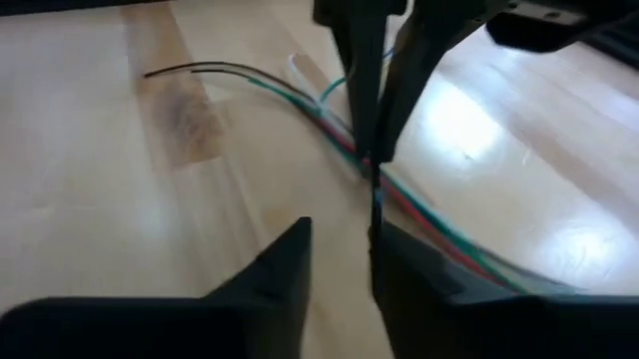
Q1. Find the distance between the spot at pixel (x=422, y=192) and the camera. Use inches.
A1. 7.3

Q2. Find the distance between the spot at pixel (x=635, y=279) and the camera. Use inches.
A2. 6.3

Q3. Find the distance between the spot at pixel (x=441, y=29) and the camera. Use inches.
A3. 5.0

Q4. Find the distance between the spot at pixel (x=435, y=75) and the camera. Use inches.
A4. 10.7

Q5. Find the distance between the spot at pixel (x=29, y=167) and the camera. Use inches.
A5. 6.9

Q6. Find the distance between the spot at pixel (x=420, y=229) and the camera. Use inches.
A6. 6.7

Q7. Tell me the distance between the camera and the spot at pixel (x=128, y=109). Use inches.
A7. 8.4

